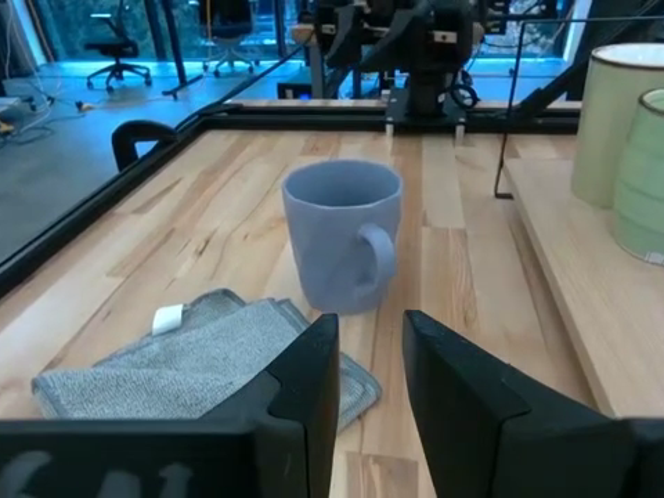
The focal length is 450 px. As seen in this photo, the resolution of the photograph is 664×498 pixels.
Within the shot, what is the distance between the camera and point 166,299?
38.0cm

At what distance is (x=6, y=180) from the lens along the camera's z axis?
109.85 inches

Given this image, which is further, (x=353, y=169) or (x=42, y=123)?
(x=42, y=123)

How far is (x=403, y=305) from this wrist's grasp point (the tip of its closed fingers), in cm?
26.1

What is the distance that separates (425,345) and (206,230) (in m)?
0.422

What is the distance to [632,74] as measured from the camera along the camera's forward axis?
12.96 inches

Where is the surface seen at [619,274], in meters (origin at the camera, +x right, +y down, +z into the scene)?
(0.200, 0.018, 0.312)

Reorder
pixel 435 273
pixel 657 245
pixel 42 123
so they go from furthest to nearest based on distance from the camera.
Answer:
pixel 42 123 → pixel 435 273 → pixel 657 245

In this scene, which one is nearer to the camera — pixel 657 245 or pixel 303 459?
pixel 303 459

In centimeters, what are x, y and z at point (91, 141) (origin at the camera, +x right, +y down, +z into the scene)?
(-182.8, -81.5, 337.3)

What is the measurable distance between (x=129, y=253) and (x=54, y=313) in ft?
0.307

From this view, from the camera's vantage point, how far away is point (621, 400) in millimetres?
225

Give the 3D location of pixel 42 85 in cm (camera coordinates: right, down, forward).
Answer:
(-290.9, -164.4, 443.0)

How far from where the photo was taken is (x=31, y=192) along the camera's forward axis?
2639 millimetres

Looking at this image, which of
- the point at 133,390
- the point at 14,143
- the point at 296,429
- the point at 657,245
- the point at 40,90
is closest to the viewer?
the point at 296,429

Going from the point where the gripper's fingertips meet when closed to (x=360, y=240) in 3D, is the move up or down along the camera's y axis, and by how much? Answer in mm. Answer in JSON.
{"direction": "up", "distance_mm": 26}

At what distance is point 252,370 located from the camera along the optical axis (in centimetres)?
29.4

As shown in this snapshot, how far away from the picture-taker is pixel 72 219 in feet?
1.560

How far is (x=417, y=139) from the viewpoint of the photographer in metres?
0.694

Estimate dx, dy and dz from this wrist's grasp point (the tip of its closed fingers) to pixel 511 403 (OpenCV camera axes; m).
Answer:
(0.016, 0.001, -0.047)

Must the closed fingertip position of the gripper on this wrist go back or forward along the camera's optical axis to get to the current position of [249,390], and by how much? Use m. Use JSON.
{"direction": "back", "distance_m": 0.043}

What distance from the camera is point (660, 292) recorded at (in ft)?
0.966

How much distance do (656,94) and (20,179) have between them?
10.987 ft

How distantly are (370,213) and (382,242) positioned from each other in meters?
0.021

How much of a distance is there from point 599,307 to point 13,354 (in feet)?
1.358

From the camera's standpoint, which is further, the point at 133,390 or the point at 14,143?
the point at 14,143

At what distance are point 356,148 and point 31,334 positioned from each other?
1.557 ft
